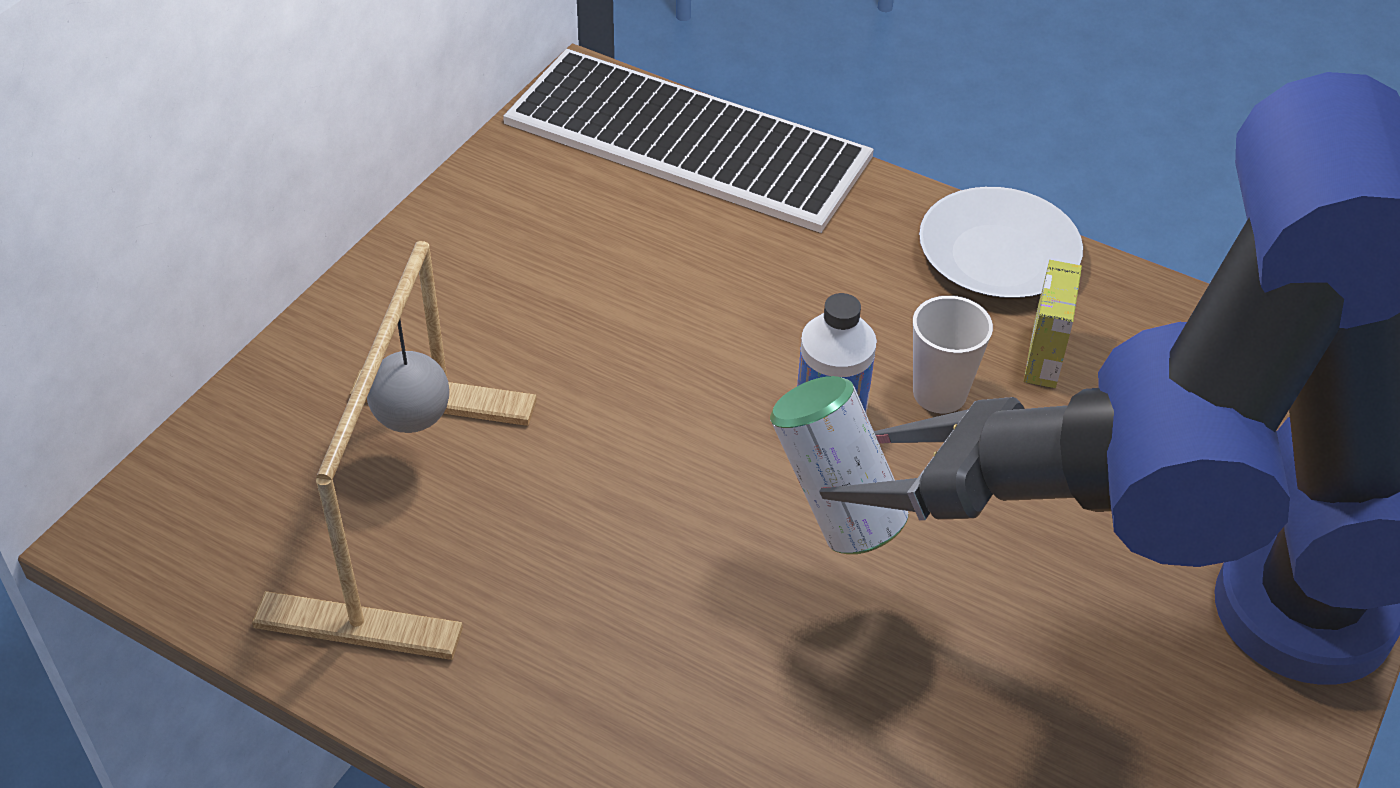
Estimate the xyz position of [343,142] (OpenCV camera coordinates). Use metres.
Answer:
(-0.324, -0.229, 1.528)

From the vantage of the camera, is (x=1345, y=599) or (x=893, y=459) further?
(x=893, y=459)

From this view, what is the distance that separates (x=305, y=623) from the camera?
1303 mm

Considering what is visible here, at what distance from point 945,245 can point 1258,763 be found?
58.2 cm

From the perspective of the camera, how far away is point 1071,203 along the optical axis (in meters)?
2.788

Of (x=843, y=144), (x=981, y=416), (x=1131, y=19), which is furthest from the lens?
(x=1131, y=19)

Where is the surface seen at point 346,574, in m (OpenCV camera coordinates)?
(-0.263, 0.135, 1.252)

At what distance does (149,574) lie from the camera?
1346 millimetres

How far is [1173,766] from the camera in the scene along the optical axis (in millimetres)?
1247

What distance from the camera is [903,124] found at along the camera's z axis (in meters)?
2.919

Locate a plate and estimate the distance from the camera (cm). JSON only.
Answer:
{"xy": [998, 240], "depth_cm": 162.6}

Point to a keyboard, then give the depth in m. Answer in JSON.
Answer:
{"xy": [692, 139], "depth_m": 1.700}

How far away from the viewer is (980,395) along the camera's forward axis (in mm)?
1494

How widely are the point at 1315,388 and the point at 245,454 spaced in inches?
33.81

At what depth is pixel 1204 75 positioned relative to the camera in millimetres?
3030

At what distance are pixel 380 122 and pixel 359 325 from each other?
0.193 metres

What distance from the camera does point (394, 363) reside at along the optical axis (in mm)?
1341

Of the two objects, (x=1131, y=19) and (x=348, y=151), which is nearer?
(x=348, y=151)

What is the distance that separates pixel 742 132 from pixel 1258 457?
815mm
